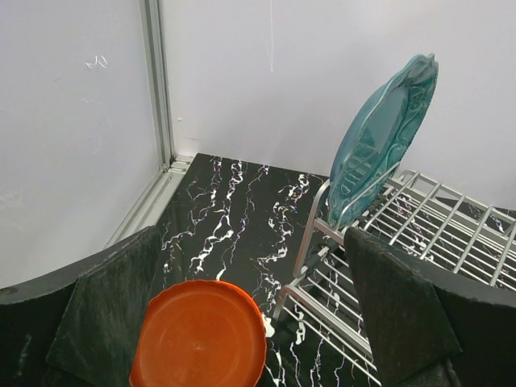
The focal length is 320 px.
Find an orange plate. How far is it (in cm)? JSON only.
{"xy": [203, 334], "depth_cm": 42.7}
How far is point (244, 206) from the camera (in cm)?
66.3
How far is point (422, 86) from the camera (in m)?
0.344
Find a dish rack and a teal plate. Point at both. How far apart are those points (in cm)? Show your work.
Dish rack: pixel (325, 294), depth ≈ 52.1 cm
Teal plate: pixel (382, 131), depth ≈ 36.4 cm
Gap across the image ≈ 24.2 cm
Depth gap = 52.1 - 36.4 = 15.7 cm
Distance = √(gap across the image² + depth gap²) = √(24.2² + 15.7²) = 28.8 cm
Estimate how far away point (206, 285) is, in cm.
46.1
